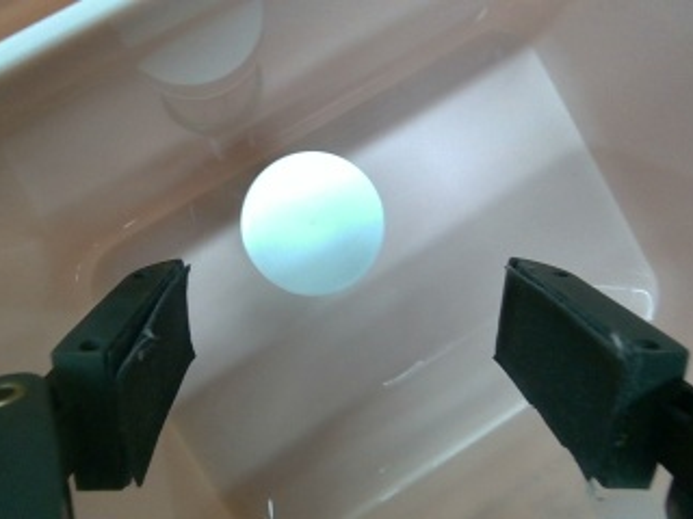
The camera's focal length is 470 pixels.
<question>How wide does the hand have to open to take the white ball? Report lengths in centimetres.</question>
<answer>~4.0 cm</answer>
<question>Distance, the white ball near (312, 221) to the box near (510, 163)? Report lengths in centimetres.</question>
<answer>~10.7 cm</answer>
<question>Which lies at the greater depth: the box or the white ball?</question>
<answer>the box</answer>
